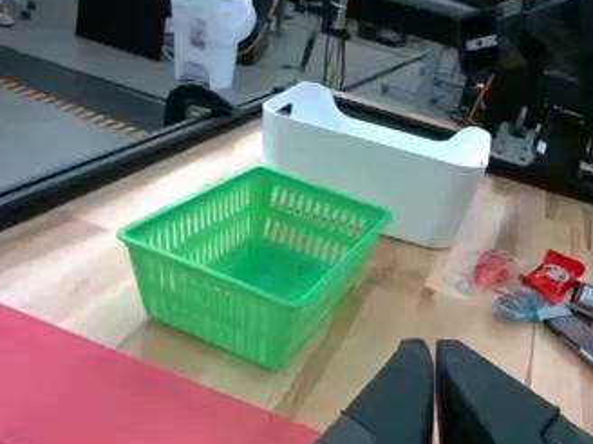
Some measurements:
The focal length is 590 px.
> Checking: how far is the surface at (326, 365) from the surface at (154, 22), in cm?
Approximately 396.3 cm
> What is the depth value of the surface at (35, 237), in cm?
Approximately 41.8 cm
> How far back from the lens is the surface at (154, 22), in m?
Approximately 3.959 m
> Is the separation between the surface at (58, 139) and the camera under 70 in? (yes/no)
No
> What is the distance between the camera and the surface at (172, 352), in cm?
Approximately 33.3 cm
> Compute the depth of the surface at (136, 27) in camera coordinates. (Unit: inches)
Approximately 158.9 in
